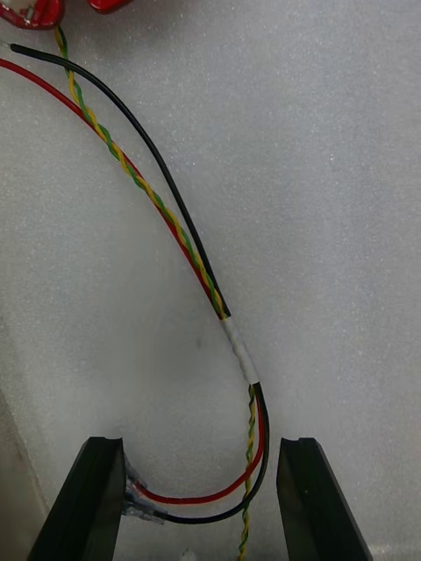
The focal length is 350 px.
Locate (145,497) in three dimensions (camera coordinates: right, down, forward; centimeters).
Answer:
(-2.3, 8.5, 13.4)

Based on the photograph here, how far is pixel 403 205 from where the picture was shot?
0.332 ft

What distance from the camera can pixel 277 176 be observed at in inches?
3.98

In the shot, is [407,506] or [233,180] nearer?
[233,180]

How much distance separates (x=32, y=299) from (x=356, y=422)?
0.392ft

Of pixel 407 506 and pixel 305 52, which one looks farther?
pixel 407 506

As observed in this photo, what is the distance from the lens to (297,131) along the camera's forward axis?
0.098 metres

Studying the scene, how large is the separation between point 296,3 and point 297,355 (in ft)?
0.332

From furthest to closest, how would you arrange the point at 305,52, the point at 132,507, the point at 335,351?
the point at 132,507, the point at 335,351, the point at 305,52

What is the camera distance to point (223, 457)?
127 millimetres

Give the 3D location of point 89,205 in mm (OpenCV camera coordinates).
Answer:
(-35, -23, 107)

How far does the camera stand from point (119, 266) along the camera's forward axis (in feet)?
0.364

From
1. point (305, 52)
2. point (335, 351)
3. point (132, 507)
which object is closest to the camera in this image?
point (305, 52)

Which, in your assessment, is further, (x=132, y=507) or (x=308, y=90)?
(x=132, y=507)

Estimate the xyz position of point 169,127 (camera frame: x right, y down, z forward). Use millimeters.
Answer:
(-10, -44, 99)

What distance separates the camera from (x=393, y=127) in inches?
3.78

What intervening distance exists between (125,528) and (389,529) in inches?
4.05

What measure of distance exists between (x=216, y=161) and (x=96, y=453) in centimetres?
8.8

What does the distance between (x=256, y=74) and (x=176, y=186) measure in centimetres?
3.8

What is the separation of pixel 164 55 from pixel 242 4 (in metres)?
0.024

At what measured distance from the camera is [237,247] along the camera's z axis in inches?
4.21

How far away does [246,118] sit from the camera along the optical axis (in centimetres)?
9.8

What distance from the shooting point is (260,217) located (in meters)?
0.104
